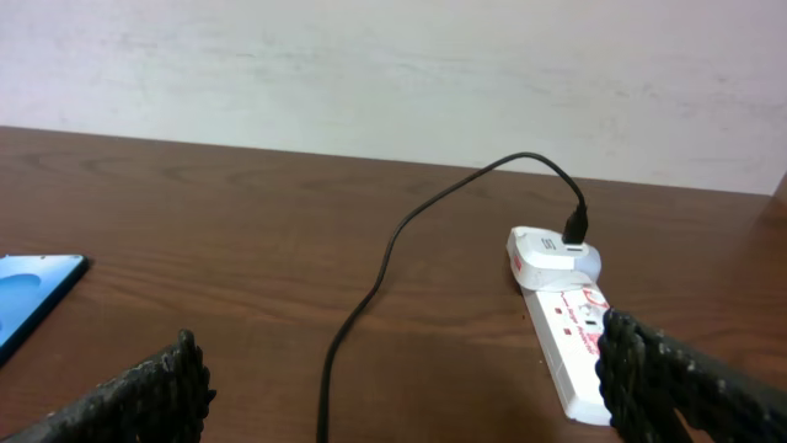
The charger at 556,268, left or right of the fingertips, and how much, in centimetres? Roughly is fine.
Answer: 13 cm to the right
i need the depth for the charger at 556,268
(Unit: centimetres) Roughly is fine.
Answer: approximately 32 cm
Based on this wrist cam shot, is the phone left of where the TCP is now?
Answer: yes
How far forward of the tool tip is the phone, along the tool axis, in centimetres? Roughly is fine.
Answer: approximately 21 cm
